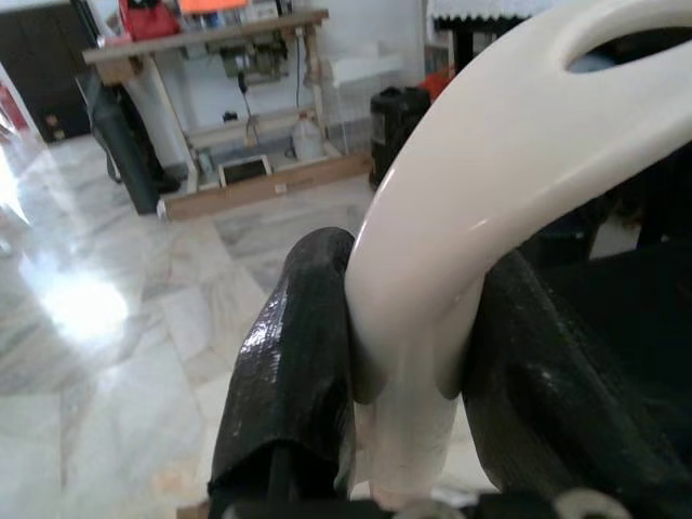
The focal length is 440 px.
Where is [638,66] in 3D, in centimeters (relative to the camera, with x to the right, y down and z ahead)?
(4.9, -3.1, 7.4)

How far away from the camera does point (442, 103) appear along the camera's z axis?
3.52 inches

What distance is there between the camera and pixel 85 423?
1.071 metres

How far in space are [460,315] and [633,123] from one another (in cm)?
4.3

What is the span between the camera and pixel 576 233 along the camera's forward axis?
1.010 meters

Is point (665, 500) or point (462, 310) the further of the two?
point (665, 500)

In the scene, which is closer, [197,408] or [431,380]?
[431,380]

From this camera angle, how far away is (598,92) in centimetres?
7.7

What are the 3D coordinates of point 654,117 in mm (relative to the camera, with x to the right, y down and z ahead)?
(49, -22, 70)

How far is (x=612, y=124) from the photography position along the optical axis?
73 mm

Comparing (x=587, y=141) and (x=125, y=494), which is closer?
(x=587, y=141)

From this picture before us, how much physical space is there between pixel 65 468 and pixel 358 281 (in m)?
1.205

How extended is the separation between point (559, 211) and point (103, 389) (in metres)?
1.330

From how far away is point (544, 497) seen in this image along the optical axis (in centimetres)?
7.9

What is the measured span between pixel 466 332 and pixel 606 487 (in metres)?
0.039

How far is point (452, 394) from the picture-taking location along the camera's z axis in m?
0.079

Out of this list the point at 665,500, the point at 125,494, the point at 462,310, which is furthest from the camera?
the point at 125,494

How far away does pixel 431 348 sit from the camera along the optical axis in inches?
2.57

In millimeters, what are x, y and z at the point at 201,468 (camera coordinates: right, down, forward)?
(-308, 461, 926)

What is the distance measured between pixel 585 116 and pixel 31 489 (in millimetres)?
1251

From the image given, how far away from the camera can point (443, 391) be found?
0.075 m

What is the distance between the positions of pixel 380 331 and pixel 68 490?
1161mm

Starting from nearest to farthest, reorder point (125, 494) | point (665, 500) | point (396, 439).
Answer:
point (396, 439), point (665, 500), point (125, 494)
